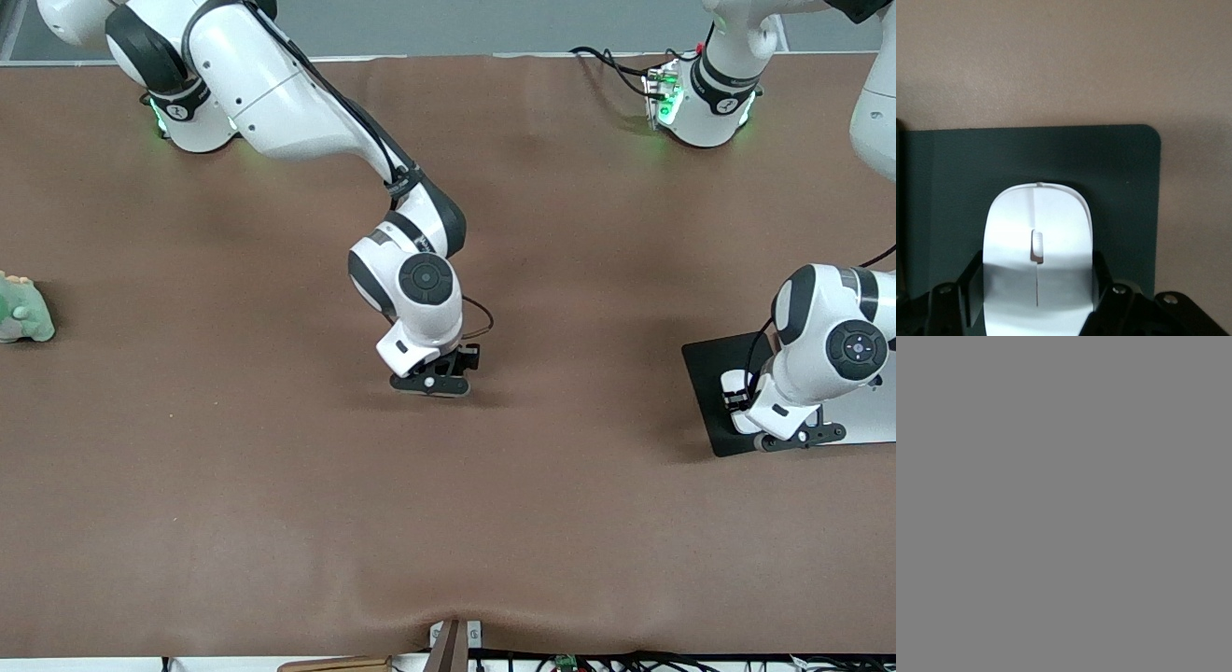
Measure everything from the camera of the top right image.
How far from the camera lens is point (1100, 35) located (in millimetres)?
144

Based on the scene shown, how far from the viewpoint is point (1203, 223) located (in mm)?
158

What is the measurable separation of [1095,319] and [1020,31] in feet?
0.458

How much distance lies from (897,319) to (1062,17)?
0.511ft

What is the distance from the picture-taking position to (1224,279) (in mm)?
162

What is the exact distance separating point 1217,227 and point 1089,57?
120 mm

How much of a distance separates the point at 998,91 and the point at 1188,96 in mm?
104

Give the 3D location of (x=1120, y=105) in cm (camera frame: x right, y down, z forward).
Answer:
(3.1, -3.4, 14.9)

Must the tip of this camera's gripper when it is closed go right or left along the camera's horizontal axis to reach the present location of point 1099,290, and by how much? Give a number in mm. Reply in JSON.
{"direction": "right", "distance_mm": 31}

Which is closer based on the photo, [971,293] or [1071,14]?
[971,293]

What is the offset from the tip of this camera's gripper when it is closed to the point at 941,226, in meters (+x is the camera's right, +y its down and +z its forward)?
(-0.061, -0.028, 0.001)

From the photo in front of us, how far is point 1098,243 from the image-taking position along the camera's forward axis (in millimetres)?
161

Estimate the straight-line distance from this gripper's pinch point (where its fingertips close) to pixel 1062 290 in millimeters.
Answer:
33

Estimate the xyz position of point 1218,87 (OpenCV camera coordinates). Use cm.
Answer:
(8.2, -4.3, 14.5)

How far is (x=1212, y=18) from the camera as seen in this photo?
0.140 metres

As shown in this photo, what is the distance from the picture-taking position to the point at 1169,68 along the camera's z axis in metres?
0.145

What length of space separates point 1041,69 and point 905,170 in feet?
0.330

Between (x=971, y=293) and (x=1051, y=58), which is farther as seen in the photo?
(x=1051, y=58)

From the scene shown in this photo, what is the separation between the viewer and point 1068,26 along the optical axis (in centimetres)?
14.4

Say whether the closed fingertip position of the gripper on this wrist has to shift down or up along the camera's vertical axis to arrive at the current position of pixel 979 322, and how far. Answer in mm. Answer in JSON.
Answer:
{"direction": "down", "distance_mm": 36}

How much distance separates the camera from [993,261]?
0.134 m

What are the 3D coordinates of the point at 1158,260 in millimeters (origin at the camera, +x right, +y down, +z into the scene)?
(56, 55, 162)

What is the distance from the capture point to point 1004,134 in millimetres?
154

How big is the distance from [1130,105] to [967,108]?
0.301ft
